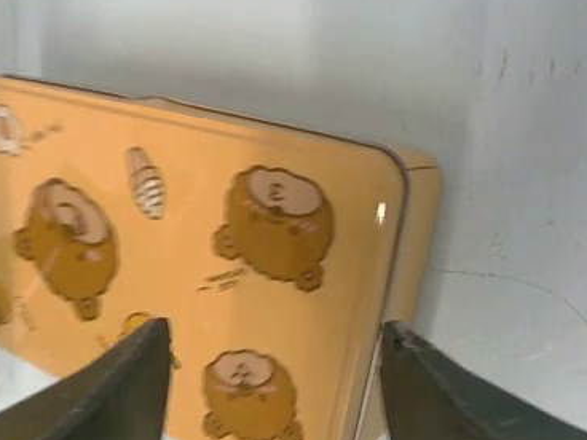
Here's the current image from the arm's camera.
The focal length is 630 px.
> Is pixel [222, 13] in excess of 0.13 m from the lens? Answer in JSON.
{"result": true}
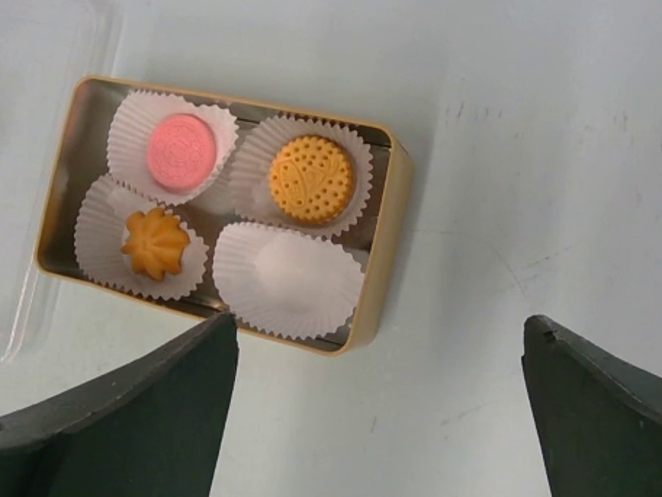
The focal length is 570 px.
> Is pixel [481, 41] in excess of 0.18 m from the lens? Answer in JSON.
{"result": true}
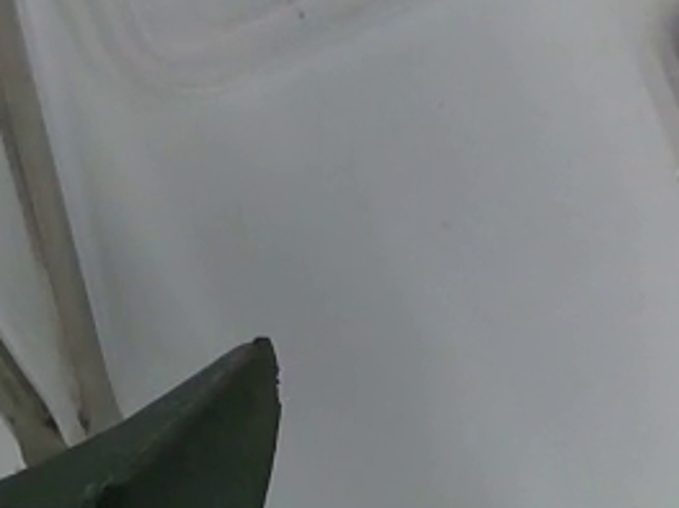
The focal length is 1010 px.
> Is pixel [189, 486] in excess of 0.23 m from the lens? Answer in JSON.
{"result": false}
